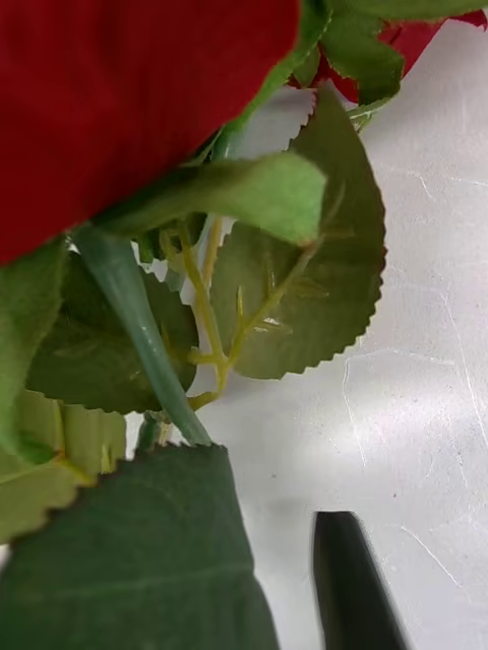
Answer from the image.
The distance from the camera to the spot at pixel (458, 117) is 10 centimeters.
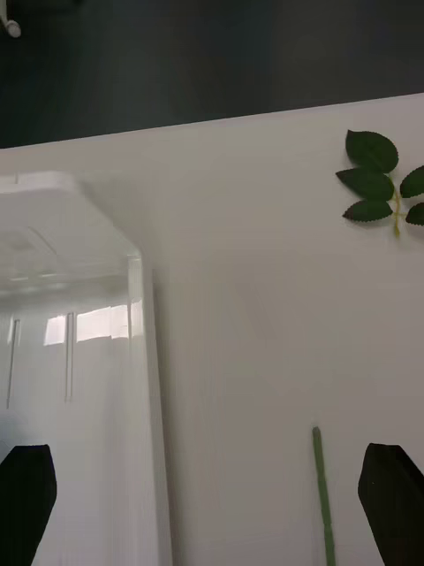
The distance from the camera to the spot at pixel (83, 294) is 32 centimeters.
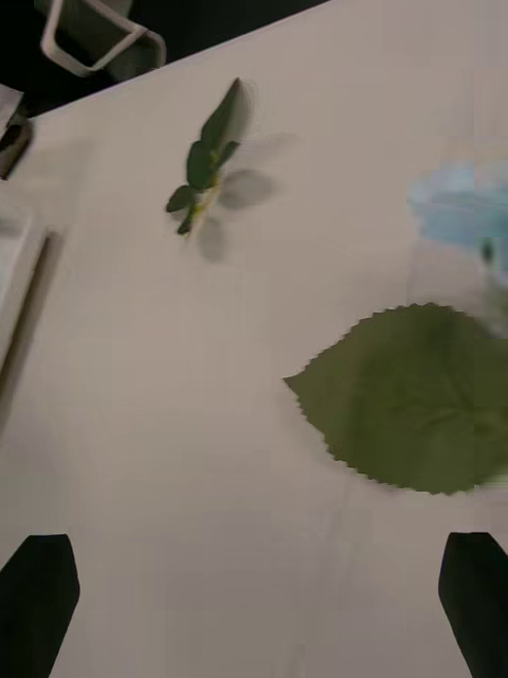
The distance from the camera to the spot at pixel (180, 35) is 199 centimeters.
